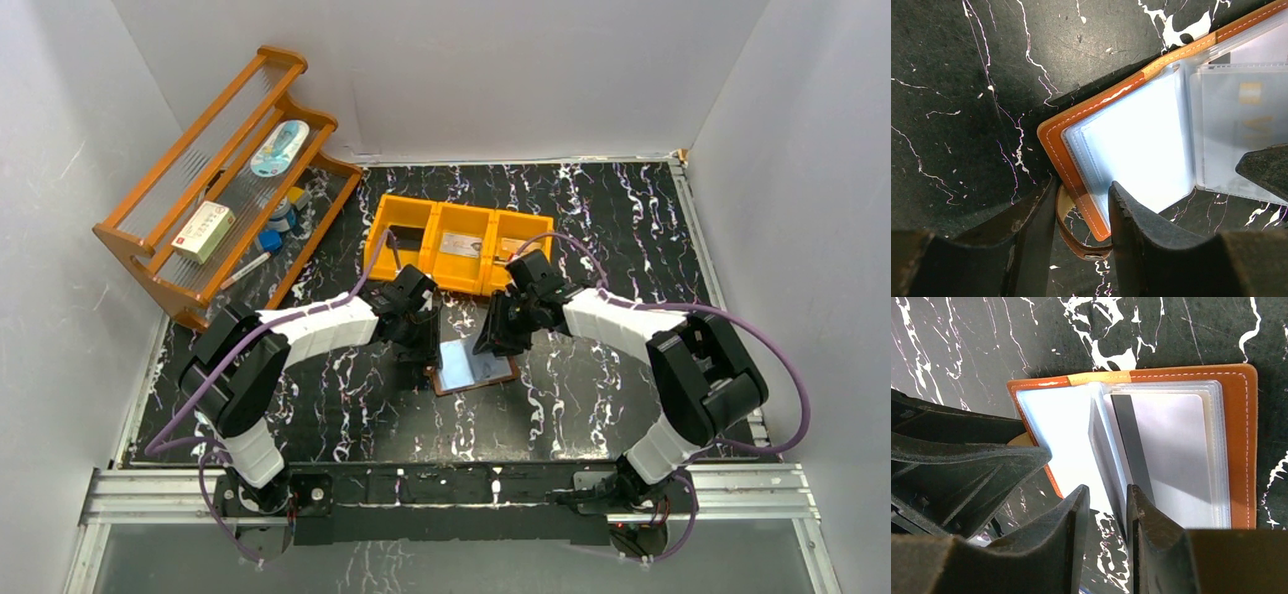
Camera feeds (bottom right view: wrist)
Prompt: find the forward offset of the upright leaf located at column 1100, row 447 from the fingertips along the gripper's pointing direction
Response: roughly 22 millimetres

